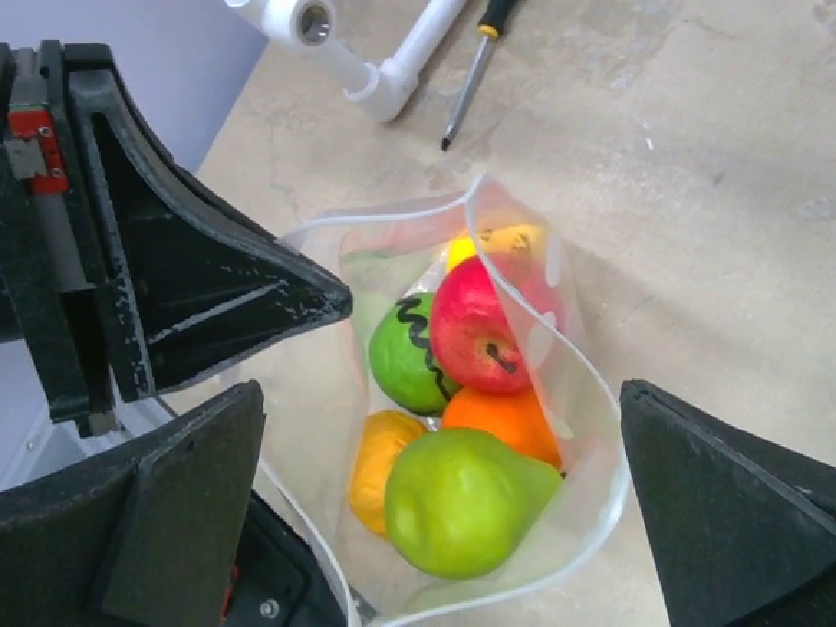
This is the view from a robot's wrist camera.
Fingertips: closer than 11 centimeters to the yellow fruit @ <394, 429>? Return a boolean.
false
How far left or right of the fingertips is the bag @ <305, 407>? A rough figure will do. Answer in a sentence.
It comes to 11 centimeters to the left.
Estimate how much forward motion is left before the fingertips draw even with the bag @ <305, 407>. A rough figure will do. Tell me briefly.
20 centimeters.
